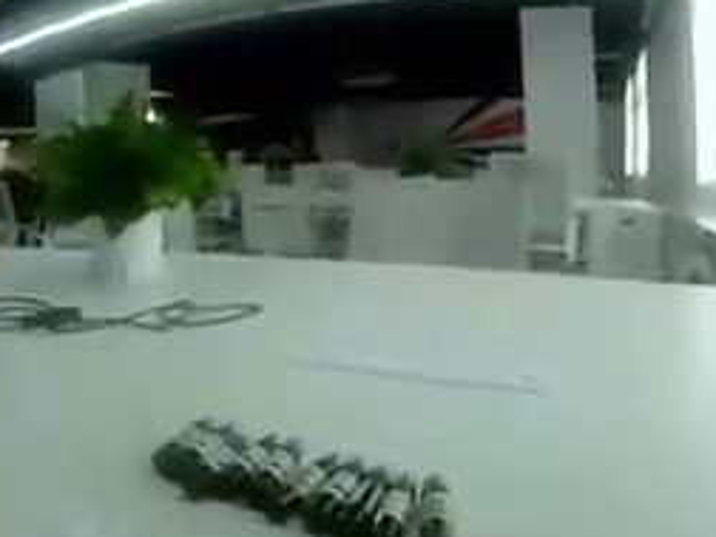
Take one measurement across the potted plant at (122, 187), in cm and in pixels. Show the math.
Real size ≈ 24.6 cm
Opposite edges: (81, 222), (190, 131)
Apparent size = sqrt((190 - 81)^2 + (222 - 131)^2) = 142 px
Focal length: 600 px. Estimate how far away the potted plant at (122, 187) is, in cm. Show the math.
Distance = focal length * real size / apparent size = 600 * 24.6 / 142 = 103.9 cm
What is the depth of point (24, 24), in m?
4.50
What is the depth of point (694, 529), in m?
0.28
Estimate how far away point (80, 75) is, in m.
5.35
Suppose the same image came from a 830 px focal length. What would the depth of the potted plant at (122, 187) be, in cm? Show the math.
Distance = focal length * real size / apparent size = 830 * 24.6 / 142 = 143.8 cm
